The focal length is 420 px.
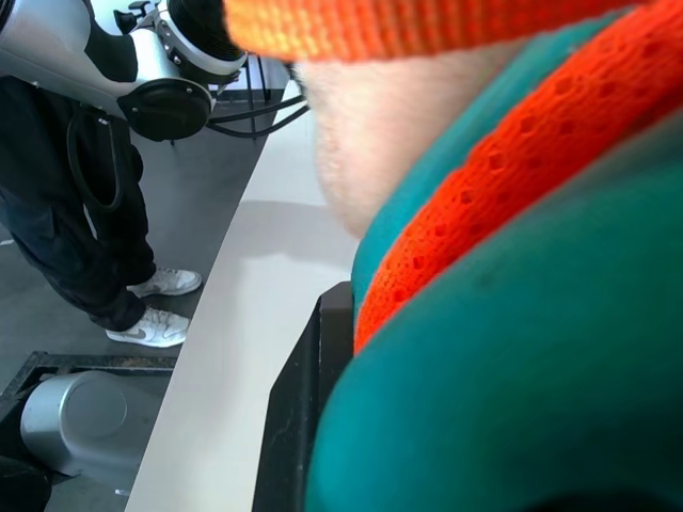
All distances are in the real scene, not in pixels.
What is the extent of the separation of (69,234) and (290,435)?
95.3cm

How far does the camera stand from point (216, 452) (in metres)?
0.25

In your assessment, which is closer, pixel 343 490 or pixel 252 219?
pixel 343 490

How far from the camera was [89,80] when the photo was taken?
11.27 inches

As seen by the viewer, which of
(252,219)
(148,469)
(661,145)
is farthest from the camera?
(252,219)

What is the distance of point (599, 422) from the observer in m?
0.06

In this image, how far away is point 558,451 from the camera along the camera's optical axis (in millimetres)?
56

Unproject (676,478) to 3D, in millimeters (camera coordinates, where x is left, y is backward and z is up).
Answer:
(-44, -54, -29)

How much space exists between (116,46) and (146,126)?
5.7cm

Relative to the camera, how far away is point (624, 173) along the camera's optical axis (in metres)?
0.06

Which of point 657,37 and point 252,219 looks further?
point 252,219

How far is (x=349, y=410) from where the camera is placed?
6.5 cm

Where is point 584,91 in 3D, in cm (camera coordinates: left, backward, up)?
(-3.5, -5.8, 2.3)

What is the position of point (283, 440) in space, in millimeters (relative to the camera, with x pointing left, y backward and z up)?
(9, -69, -30)

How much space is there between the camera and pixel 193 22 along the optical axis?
0.907 feet

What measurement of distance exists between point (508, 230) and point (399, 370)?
0.03m

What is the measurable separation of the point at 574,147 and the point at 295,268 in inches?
12.18

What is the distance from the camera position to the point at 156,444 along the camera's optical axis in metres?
0.26

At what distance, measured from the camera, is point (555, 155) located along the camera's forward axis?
61 millimetres

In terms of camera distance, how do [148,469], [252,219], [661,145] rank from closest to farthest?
[661,145] → [148,469] → [252,219]

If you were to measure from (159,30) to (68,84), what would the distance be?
73 mm

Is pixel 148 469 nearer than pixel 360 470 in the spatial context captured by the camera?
No
